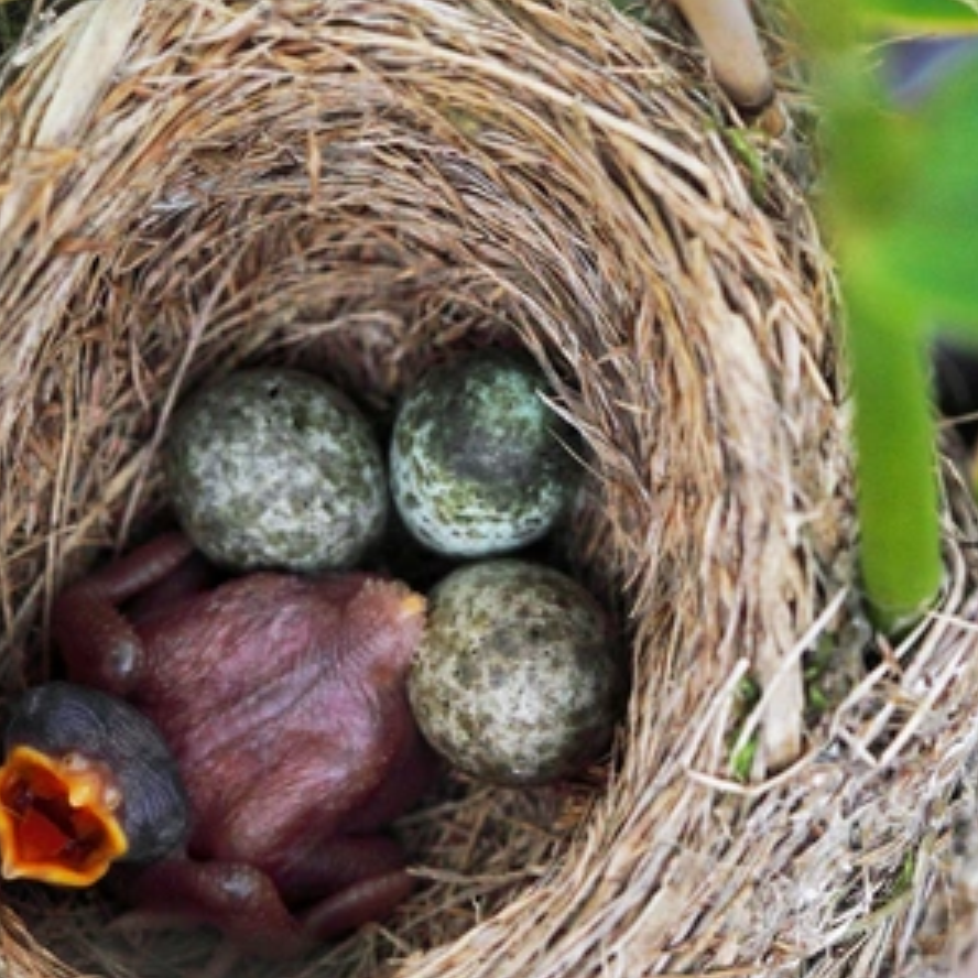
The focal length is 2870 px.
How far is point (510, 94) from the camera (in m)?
0.19
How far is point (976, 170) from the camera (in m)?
0.11
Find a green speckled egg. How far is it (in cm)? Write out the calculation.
Location: (517, 675)
Endpoints: (484, 566), (546, 778)
Size in pixels = √((546 − 484)² + (778 − 566)²) = 221 px
Physical size ≈ 1.6 cm
Distance from the camera = focal length × physical size / size in pixels = 2870 × 1.6 / 221 = 20.8 cm
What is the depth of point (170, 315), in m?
0.21
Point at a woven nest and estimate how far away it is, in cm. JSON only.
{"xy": [536, 910], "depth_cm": 18.7}
